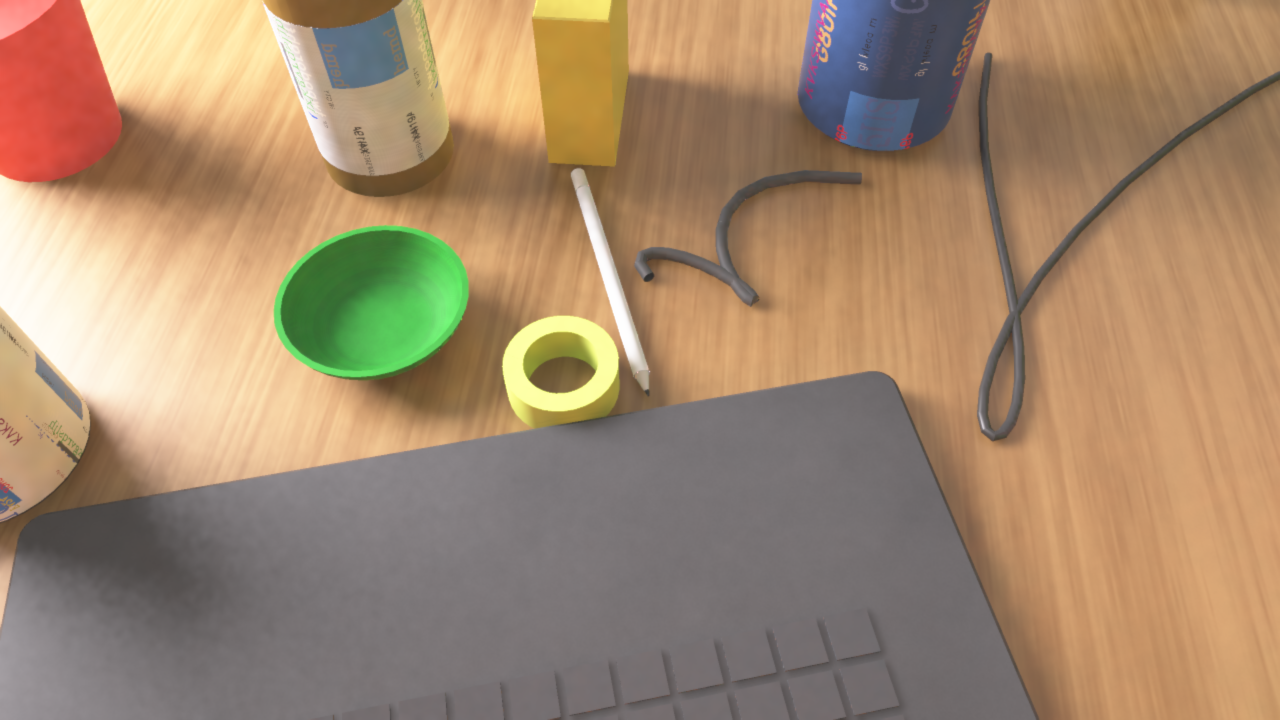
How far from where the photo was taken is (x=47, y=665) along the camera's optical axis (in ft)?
1.09

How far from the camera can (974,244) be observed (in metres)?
0.46

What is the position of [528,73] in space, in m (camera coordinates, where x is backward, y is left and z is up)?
(-0.532, 0.063, 0.162)

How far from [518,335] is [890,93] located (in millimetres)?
217

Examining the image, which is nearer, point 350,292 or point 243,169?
point 350,292

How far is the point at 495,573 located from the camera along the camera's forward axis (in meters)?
0.35

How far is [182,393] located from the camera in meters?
0.41

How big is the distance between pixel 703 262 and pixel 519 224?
9.5cm

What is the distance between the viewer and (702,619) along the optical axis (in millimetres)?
339

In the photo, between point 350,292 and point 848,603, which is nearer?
point 848,603

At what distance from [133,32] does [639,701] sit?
490 mm

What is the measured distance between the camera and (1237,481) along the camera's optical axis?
383mm

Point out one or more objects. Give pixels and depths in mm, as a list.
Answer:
- box (582, 77): 442 mm

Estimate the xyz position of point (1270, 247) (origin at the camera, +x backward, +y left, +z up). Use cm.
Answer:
(-45.4, -30.5, 5.4)

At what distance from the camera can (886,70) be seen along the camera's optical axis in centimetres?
44.6

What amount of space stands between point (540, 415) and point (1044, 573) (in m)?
0.21

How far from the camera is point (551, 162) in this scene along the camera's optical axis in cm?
48.9
